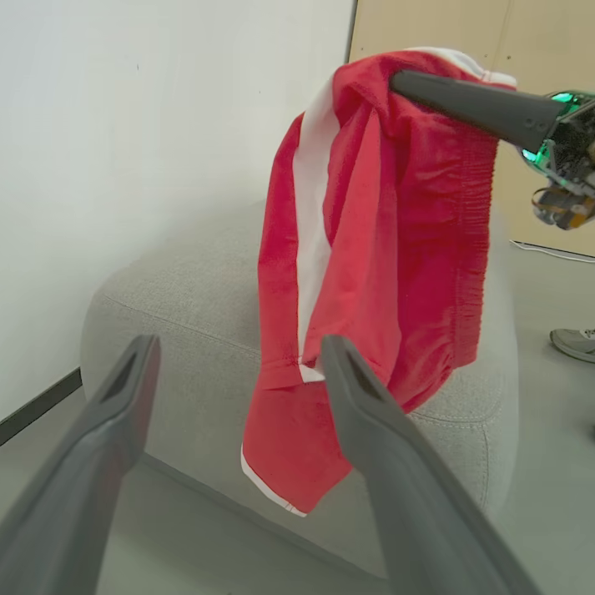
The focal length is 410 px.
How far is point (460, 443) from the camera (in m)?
0.361
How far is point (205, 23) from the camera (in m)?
0.836
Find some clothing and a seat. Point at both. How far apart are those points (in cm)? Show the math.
Clothing: at (381, 249), depth ≈ 20.3 cm
Seat: at (183, 291), depth ≈ 50.0 cm
Difference across the image ≈ 14.7 cm
Depth difference = 50.0 − 20.3 = 29.7 cm
Straight-line distance = √(difference across the image² + depth difference²) = √(14.7² + 29.7²) = 33.1 cm
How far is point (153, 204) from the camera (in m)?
0.863
